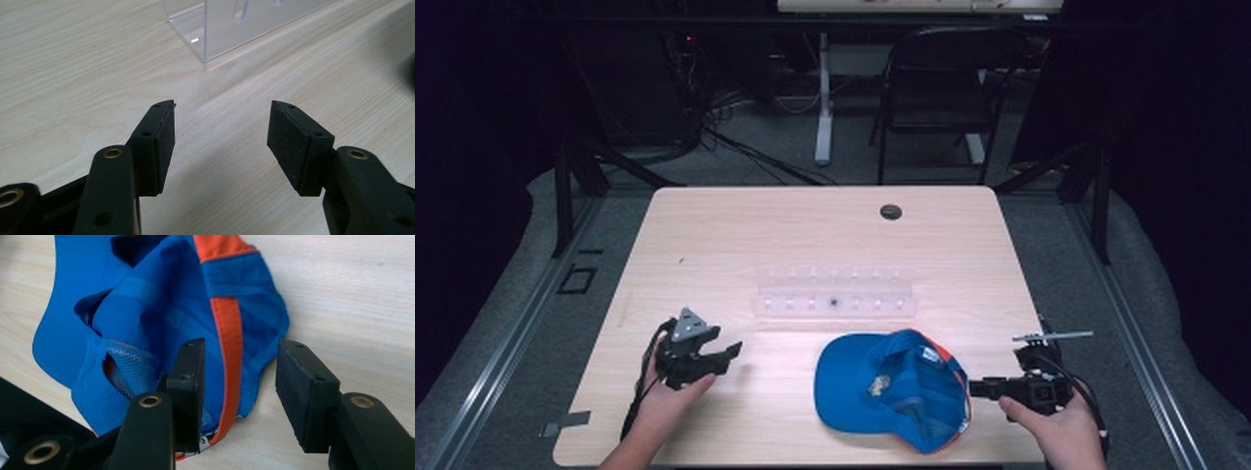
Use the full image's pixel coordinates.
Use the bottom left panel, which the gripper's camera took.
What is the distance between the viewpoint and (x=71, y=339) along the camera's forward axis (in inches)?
10.05

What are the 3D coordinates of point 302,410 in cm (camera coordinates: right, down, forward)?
(2.8, 1.7, 7.7)

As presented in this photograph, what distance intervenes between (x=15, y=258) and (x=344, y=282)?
1.236 ft

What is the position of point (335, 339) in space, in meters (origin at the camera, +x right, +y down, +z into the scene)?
(0.077, -0.008, 0.152)

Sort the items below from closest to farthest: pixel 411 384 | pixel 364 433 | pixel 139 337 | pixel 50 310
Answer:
1. pixel 364 433
2. pixel 411 384
3. pixel 139 337
4. pixel 50 310

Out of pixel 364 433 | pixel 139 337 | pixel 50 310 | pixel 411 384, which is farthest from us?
pixel 50 310

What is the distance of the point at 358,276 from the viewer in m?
0.152

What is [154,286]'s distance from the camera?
181 mm

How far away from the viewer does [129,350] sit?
0.176 metres

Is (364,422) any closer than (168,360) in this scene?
Yes

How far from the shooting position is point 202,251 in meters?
0.137

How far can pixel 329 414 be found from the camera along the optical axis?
0.238 ft

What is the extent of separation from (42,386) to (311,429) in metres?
0.271

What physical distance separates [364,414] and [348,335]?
0.100 m

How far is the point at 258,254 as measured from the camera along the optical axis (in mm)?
143

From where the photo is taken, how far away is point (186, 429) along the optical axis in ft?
0.253

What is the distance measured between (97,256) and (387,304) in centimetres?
24.3

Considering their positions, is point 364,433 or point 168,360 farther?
point 168,360

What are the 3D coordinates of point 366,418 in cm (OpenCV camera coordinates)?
(3.8, 1.6, 6.1)

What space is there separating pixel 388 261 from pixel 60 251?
0.289m

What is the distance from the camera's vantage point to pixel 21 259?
12.72 inches
